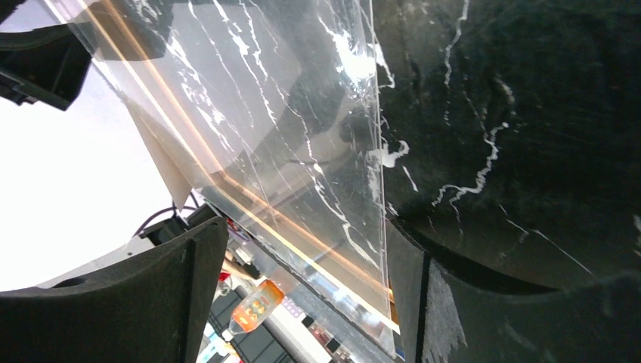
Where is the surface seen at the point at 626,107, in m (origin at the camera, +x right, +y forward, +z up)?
(0.054, 0.057, 0.014)

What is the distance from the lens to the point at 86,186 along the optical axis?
2.511ft

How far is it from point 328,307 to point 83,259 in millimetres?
688

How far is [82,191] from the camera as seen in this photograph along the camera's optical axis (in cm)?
76.4

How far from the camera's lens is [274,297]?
968 mm

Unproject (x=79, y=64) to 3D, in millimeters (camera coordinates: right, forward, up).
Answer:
(-215, 289, 107)

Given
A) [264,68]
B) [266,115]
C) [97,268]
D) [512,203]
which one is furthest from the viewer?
[97,268]

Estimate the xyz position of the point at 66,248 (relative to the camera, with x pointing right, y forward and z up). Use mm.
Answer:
(-609, 776, -152)

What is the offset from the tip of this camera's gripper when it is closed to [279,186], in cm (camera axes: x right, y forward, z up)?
(-2.3, 9.5, 1.6)

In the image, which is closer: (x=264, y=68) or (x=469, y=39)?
(x=469, y=39)

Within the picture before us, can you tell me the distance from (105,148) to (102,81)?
153 millimetres

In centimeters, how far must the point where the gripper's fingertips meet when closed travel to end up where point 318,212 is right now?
7.3

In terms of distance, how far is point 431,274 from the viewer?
3.49 inches

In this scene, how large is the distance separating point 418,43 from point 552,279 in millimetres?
82

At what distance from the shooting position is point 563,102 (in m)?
0.064

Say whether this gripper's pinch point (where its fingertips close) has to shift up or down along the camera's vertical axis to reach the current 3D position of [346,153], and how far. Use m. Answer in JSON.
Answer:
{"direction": "up", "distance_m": 0.031}

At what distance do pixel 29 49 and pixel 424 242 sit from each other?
0.316m

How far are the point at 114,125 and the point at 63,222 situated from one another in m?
0.256

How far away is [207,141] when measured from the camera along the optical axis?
0.323 metres

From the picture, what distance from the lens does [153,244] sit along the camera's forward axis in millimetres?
553

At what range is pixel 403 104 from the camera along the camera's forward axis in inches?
3.79

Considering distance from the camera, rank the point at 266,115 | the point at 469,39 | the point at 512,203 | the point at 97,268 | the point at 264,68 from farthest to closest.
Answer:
the point at 97,268 → the point at 266,115 → the point at 264,68 → the point at 512,203 → the point at 469,39

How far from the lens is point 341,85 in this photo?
4.40 inches

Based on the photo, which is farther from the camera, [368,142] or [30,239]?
[30,239]

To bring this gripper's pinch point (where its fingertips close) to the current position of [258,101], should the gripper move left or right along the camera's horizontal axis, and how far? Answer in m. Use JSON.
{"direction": "left", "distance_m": 0.024}

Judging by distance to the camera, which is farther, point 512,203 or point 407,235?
point 407,235

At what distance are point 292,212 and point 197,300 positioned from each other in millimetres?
159
